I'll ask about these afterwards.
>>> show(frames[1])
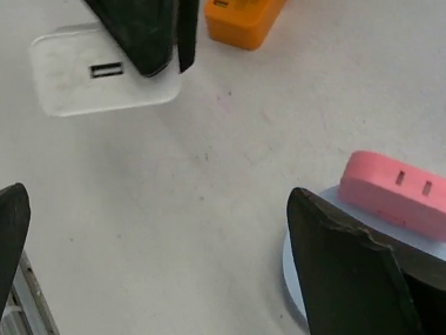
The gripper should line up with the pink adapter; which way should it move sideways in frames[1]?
right

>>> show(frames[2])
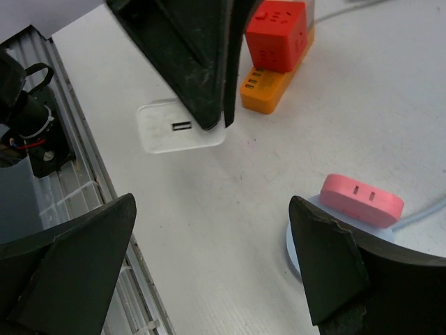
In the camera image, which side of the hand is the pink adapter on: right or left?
right

